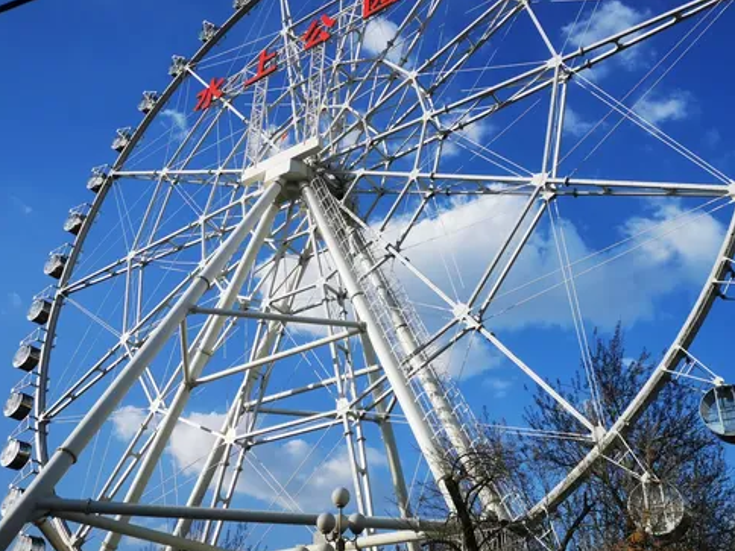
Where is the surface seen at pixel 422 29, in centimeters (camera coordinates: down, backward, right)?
(-550, -1874, 124)

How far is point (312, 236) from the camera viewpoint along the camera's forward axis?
19289 mm

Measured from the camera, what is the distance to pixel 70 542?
20.7 metres

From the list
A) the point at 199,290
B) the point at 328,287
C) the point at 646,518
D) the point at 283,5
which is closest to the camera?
the point at 646,518

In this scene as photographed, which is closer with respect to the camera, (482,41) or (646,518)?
(646,518)

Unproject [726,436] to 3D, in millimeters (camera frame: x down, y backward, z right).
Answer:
(2157, -11395, 4819)

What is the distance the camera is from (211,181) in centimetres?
2258

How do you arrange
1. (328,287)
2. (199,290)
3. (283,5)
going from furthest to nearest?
(283,5) > (328,287) > (199,290)

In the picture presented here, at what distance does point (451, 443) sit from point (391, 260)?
449 centimetres

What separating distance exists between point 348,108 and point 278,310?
5070 mm

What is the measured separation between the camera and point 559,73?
15305 millimetres

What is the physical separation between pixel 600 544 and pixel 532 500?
3.63 meters

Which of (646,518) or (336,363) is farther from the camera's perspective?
(336,363)

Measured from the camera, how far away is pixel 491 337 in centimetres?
1434

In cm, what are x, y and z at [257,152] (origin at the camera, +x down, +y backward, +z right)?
(-300, -2066, -268)

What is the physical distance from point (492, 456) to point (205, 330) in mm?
7269

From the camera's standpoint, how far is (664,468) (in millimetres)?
15755

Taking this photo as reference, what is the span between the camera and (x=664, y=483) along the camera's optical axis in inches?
473

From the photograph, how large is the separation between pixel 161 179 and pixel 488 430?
13582mm

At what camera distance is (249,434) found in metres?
18.5

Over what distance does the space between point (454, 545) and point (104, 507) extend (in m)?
4.93

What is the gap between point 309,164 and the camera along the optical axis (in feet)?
63.3

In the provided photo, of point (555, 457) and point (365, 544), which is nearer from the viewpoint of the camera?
point (365, 544)
